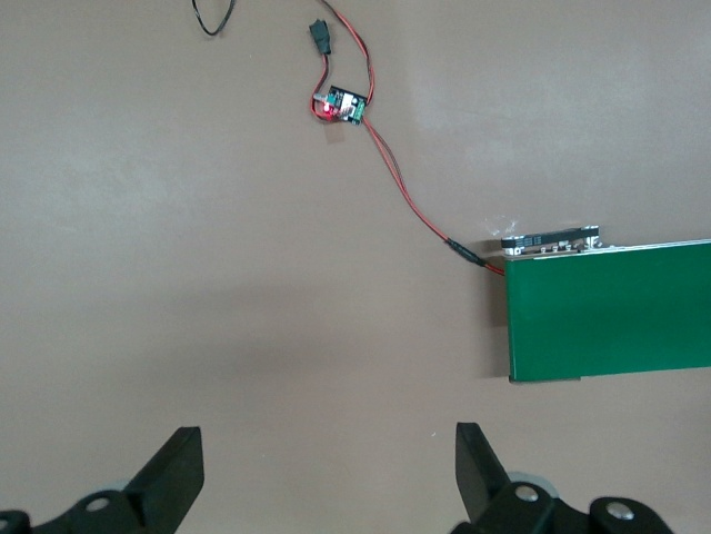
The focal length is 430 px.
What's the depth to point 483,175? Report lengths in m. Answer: Maybe 0.549 meters.
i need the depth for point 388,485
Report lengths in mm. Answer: It's about 628 millimeters away.
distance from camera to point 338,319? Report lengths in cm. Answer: 59.1 centimeters or so.
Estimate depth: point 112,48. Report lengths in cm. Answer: About 54.9 centimeters.
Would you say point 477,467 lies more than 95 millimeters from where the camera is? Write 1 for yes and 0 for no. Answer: 1
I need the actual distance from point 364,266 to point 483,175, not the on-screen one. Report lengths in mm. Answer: They're about 193 millimeters apart.
